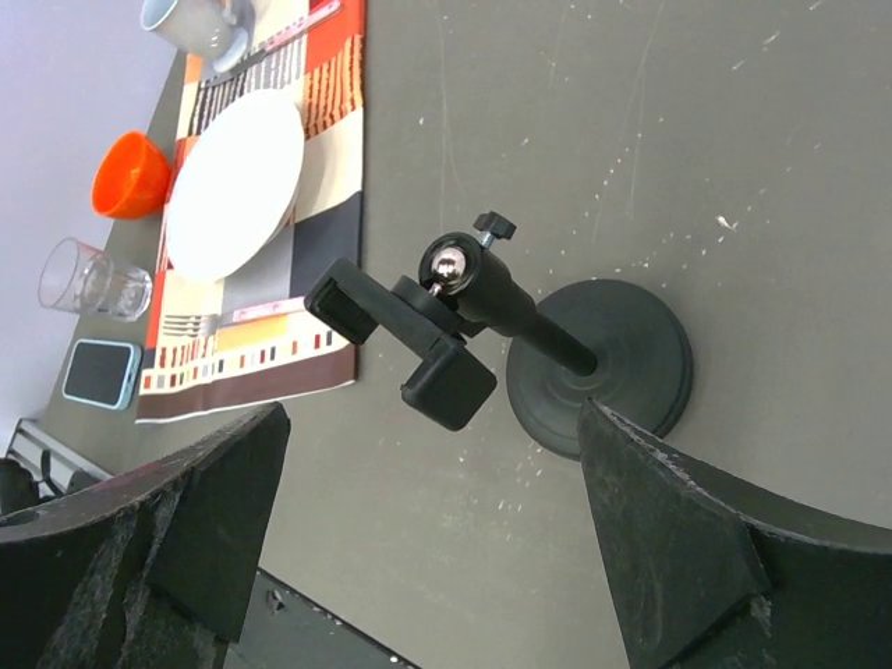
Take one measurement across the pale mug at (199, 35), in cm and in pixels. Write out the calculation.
Actual size ≈ 10.0 cm
Edge pixels: (159, 35), (247, 35)
Size in the image = 247 − 159 = 88 px
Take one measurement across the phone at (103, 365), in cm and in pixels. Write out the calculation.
Actual size ≈ 7.7 cm
Edge pixels: (94, 404), (109, 340)
Size in the image = √((109 − 94)² + (404 − 340)²) = 66 px
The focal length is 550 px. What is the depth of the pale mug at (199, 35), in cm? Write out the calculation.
Distance = focal length × actual size ÷ size in the image = 550 × 10.0 ÷ 88 = 62.5 cm
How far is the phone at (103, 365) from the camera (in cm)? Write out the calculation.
Distance = focal length × actual size ÷ size in the image = 550 × 7.7 ÷ 66 = 64.2 cm
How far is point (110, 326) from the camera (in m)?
0.684
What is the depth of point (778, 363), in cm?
28.6
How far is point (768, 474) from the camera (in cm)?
27.6
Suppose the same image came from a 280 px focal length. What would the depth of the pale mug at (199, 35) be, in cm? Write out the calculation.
Distance = focal length × actual size ÷ size in the image = 280 × 10.0 ÷ 88 = 31.8 cm
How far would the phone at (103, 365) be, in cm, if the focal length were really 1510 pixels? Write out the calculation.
Distance = focal length × actual size ÷ size in the image = 1510 × 7.7 ÷ 66 = 176.2 cm
